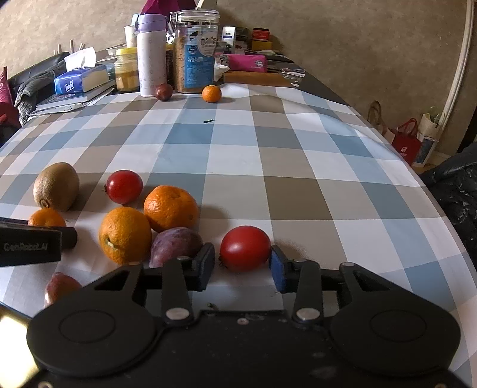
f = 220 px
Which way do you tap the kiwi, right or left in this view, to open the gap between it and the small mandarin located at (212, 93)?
Left
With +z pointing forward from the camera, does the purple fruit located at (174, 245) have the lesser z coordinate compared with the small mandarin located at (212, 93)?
Yes
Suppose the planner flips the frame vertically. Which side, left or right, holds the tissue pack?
Left
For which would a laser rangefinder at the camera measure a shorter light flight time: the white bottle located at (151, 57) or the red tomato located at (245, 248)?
The red tomato
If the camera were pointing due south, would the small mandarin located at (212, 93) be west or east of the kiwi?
West
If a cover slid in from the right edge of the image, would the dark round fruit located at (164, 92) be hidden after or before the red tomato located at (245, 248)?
After
